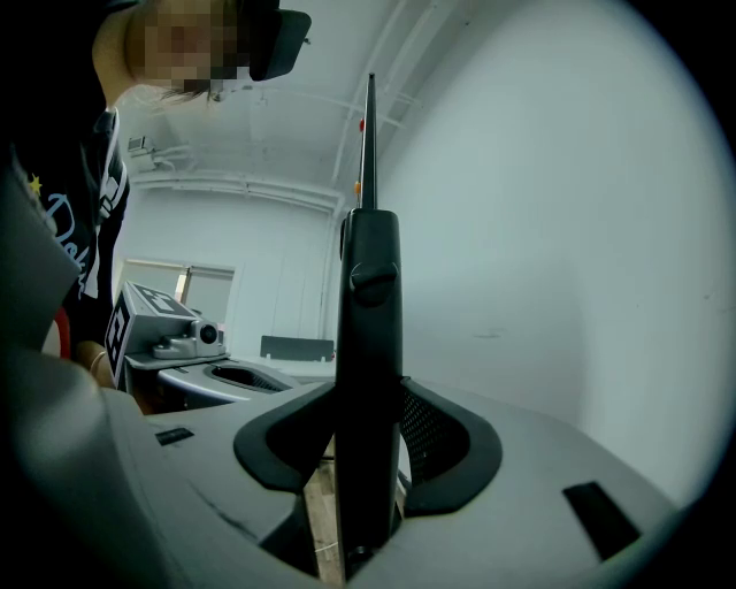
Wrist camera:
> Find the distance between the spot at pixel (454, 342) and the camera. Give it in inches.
Maybe 29.8 inches.
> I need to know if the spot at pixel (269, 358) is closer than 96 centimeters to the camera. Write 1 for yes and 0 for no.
0
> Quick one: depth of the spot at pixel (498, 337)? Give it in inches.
22.1 inches, roughly.
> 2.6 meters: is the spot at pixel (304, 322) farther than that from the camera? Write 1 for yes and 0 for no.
0
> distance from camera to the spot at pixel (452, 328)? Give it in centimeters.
I'd say 78.5 centimeters.
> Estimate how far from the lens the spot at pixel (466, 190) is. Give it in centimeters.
76.4 centimeters from the camera.
